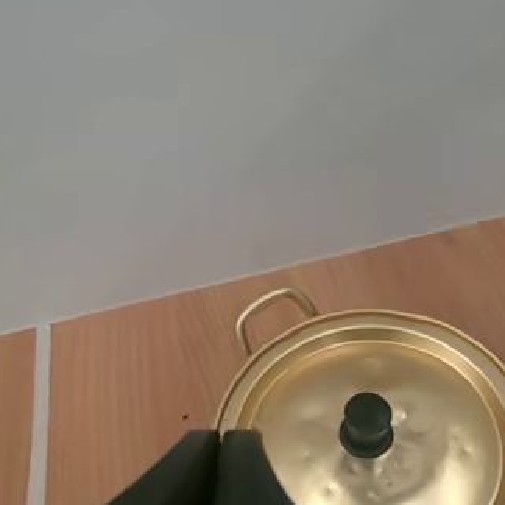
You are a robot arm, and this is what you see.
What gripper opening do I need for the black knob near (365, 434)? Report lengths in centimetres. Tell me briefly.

Best guess: 2 centimeters.

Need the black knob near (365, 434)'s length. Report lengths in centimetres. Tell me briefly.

Best guess, 3 centimeters.

